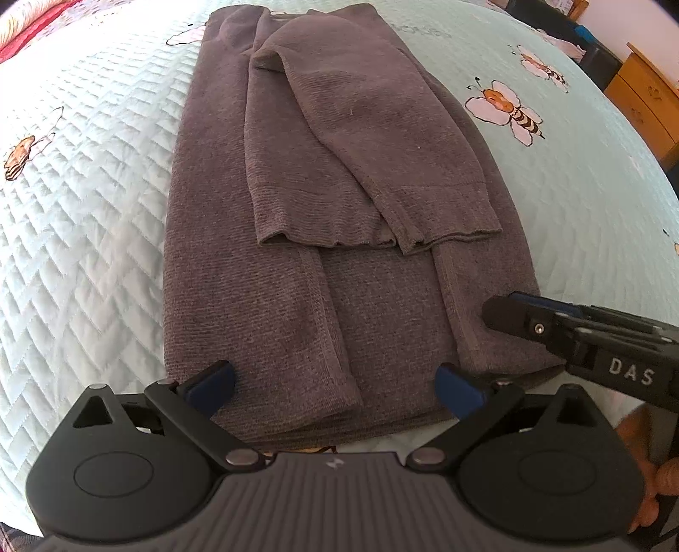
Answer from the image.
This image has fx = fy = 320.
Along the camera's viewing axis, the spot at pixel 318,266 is 16.0 centimetres out.
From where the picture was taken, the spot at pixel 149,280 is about 15.6 centimetres away.
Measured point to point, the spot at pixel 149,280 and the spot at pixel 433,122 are 20.9 centimetres apart.
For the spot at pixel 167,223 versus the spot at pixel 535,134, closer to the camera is the spot at pixel 167,223.
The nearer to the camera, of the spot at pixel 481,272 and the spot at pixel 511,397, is the spot at pixel 511,397.
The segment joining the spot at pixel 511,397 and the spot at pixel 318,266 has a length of 11.0 centimetres.
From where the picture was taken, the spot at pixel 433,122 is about 19.2 centimetres away.
